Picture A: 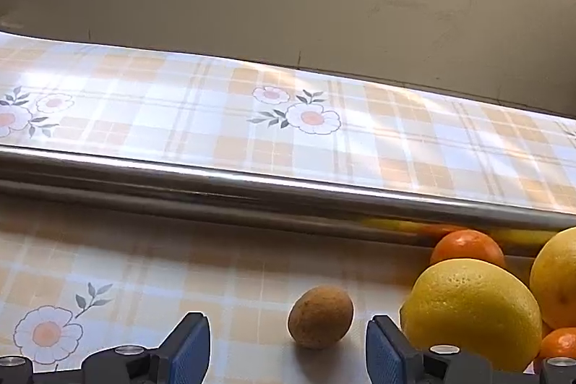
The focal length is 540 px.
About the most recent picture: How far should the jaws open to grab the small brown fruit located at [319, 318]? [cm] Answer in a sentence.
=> The true width of the small brown fruit located at [319, 318] is 3.2 cm.
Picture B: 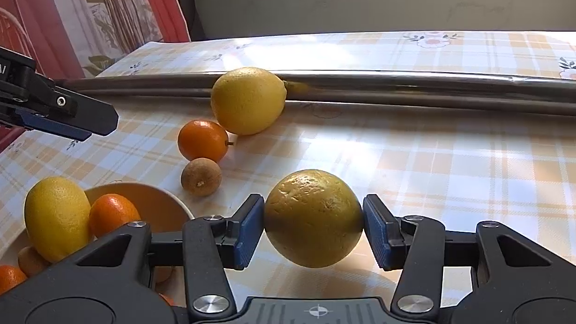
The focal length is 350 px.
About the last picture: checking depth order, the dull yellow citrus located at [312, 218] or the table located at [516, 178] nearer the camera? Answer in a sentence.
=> Comparing the dull yellow citrus located at [312, 218] and the table located at [516, 178], the smaller distance from the camera belongs to the dull yellow citrus.
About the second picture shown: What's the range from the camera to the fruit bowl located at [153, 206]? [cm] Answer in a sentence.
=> The estimated depth of the fruit bowl located at [153, 206] from the camera is 20.8 cm.
